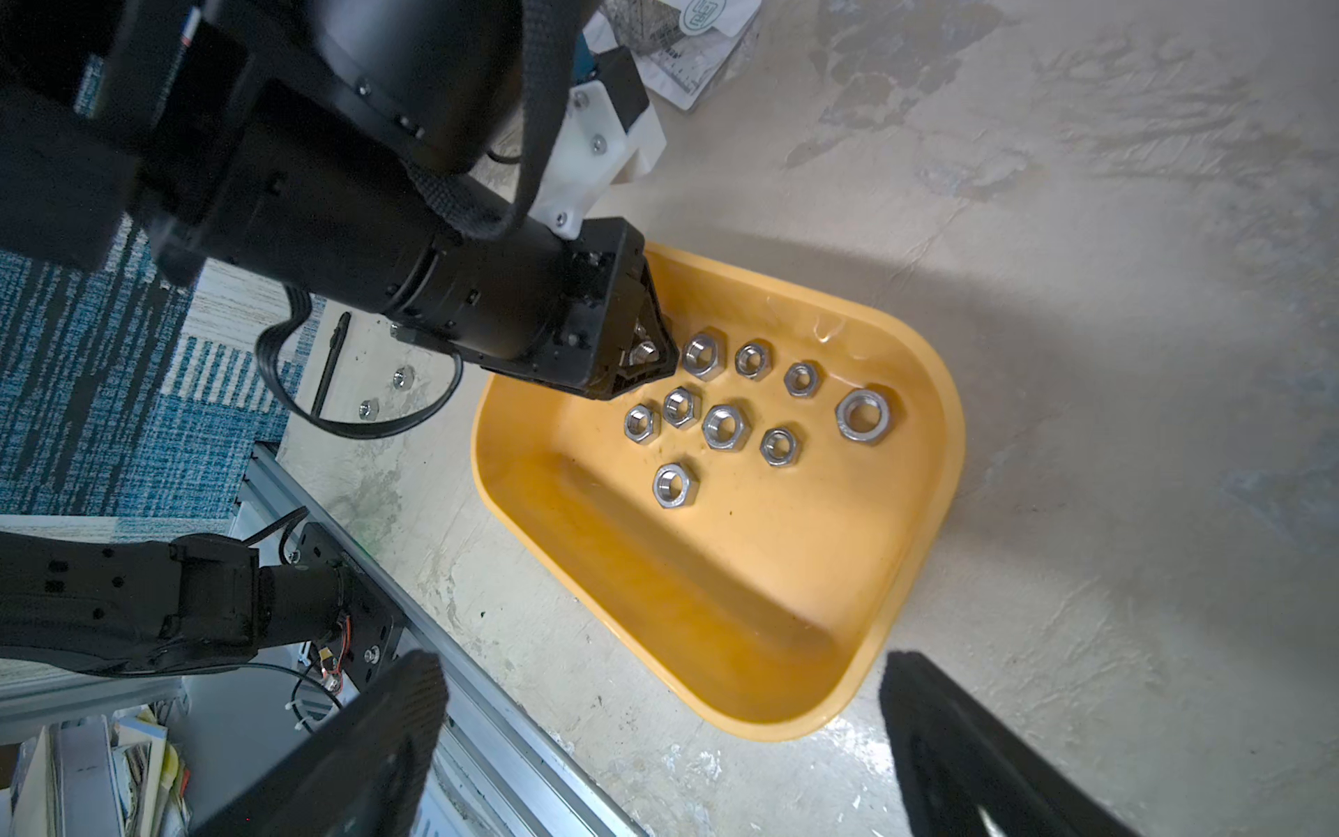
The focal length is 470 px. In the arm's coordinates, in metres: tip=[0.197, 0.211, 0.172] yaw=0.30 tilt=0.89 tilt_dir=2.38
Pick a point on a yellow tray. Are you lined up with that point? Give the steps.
Yellow tray: pixel (934, 507)
Spot straight below the gripper: (834, 613)
Error right in the picture ≈ 0.050 m
Error up in the picture ≈ 0.039 m
Picture right, in the arm's axes = (cos(yaw), sin(yaw)) = (cos(0.30), sin(0.30)) = (0.955, 0.296)
Picture up, in the arm's axes = (-sin(yaw), cos(yaw)) = (-0.296, 0.955)
Move = error right * picture right + error up * picture up = 0.050 * (0.955, 0.296) + 0.039 * (-0.296, 0.955) = (0.036, 0.052) m
Target = tip + move = (0.197, 0.211) + (0.036, 0.052) = (0.233, 0.263) m
Distance to move = sqrt(0.036^2 + 0.052^2) = 0.063 m
Lined up (within 0.02 m)? 0.063 >= 0.02, so no
